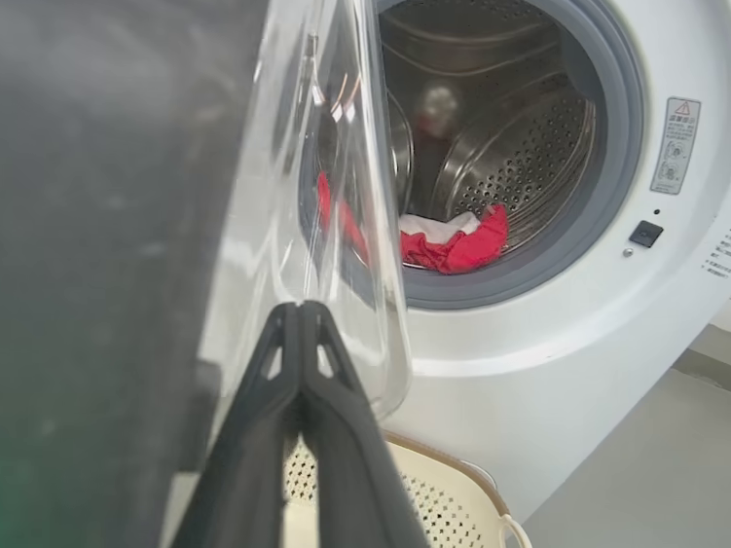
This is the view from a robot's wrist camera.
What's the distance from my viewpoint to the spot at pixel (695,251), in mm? 466 mm
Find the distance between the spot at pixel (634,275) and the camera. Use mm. 504 mm
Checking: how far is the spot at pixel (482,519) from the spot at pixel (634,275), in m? 0.326 m
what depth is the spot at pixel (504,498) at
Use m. 0.651 m
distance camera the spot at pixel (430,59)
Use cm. 67.5 cm
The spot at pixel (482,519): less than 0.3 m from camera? no
